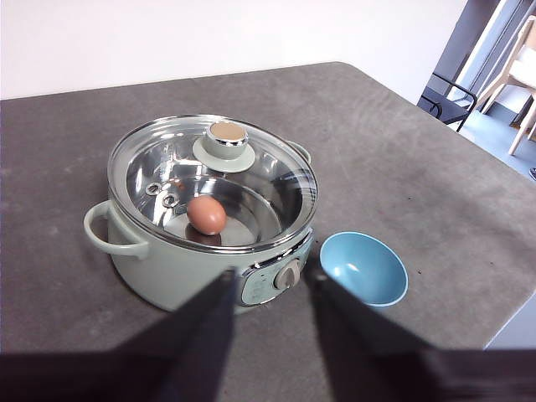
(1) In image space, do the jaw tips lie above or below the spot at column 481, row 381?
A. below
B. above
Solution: B.
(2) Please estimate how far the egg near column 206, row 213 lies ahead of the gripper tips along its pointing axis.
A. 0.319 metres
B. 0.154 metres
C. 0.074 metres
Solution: A.
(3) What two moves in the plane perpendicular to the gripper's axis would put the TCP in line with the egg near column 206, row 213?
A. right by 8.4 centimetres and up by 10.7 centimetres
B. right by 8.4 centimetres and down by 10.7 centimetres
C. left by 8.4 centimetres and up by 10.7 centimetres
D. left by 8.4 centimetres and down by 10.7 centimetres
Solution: D.
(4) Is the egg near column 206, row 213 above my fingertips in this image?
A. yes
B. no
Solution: A.
